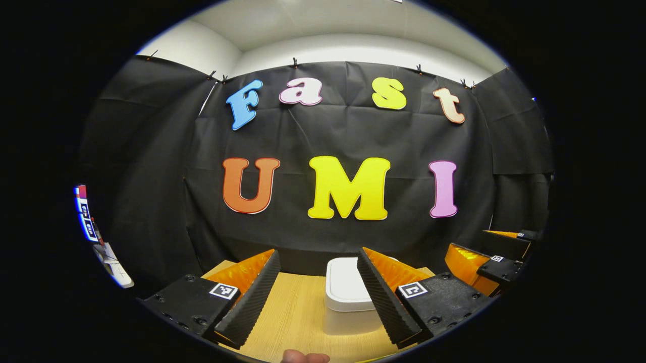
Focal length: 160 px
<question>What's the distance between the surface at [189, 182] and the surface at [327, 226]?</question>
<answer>The surface at [189, 182] and the surface at [327, 226] sit about 75.0cm from each other.</answer>
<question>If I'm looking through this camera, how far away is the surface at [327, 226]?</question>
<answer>The z-distance from the camera to the surface at [327, 226] is 62.4cm.</answer>
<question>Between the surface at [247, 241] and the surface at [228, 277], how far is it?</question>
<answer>The distance of the surface at [228, 277] from the surface at [247, 241] is about 66.5cm.</answer>
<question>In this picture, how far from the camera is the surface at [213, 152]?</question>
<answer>From where the picture was taken, the surface at [213, 152] is about 66.3cm away.</answer>
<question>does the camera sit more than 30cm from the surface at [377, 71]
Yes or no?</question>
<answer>Yes</answer>
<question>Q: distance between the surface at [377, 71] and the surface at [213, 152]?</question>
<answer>The surface at [377, 71] and the surface at [213, 152] sit about 98.9cm from each other.</answer>
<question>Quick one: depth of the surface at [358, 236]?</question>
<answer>The distance between the lens and the surface at [358, 236] is 61.8cm.</answer>
